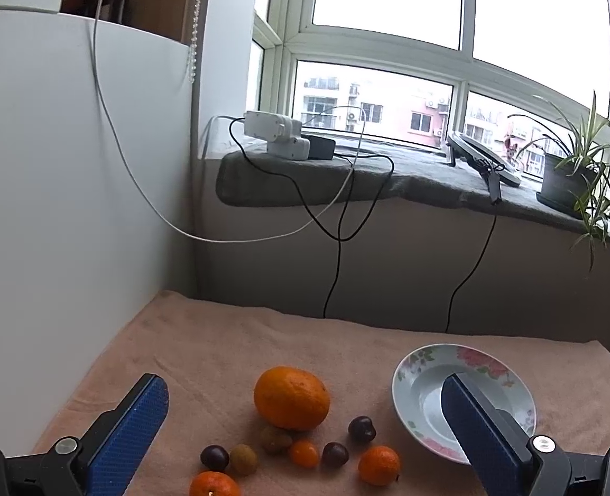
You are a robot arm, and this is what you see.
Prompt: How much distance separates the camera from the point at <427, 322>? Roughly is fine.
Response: 59cm.

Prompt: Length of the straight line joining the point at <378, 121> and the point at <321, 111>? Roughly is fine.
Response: 23cm.

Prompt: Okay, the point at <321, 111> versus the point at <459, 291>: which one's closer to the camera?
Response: The point at <459, 291>.

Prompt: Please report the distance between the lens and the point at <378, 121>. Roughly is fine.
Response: 122cm.

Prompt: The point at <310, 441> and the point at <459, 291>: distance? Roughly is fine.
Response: 42cm.

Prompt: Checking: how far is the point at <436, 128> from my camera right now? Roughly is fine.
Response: 120cm.

